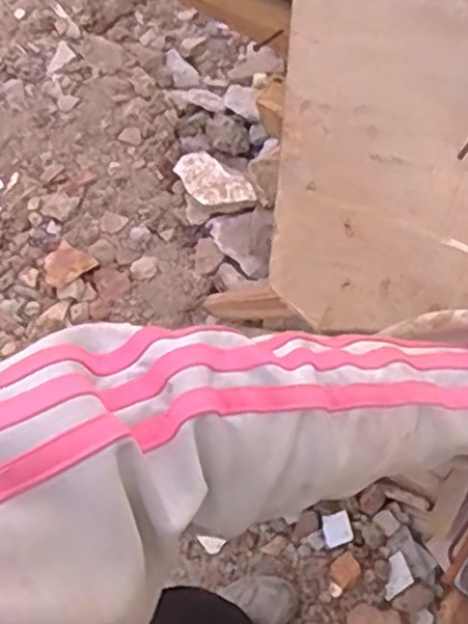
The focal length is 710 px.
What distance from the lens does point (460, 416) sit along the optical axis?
0.335 m

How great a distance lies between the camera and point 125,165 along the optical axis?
182.9cm

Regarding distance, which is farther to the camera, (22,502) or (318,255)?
(318,255)

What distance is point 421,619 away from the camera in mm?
1255

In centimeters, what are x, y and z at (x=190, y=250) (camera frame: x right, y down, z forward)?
(-9.5, -14.3, 169.9)

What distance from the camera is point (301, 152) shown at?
0.539 meters

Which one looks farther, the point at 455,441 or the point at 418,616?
the point at 418,616

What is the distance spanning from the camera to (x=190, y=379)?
0.306 meters

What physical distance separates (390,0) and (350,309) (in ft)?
0.945

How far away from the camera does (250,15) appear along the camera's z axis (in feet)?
2.187

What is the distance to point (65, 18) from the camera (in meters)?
2.094

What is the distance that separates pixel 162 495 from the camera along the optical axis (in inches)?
11.16

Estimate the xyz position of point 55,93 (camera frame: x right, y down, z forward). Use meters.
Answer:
(-0.456, -0.570, 1.940)

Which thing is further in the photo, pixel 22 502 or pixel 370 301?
pixel 370 301

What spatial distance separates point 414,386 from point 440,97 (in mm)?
302

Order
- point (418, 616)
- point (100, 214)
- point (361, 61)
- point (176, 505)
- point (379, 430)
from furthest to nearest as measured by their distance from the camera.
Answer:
point (100, 214) → point (418, 616) → point (361, 61) → point (379, 430) → point (176, 505)

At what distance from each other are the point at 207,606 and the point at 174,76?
1.480 metres

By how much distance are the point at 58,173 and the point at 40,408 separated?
1.689 meters

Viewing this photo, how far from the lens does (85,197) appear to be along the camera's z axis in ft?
5.923

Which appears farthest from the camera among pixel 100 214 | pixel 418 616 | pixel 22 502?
pixel 100 214

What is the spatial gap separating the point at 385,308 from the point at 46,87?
171.4 cm

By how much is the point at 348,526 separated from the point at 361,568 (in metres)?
0.080

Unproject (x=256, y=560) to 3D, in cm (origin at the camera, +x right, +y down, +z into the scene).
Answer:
(4.9, 48.1, 138.3)
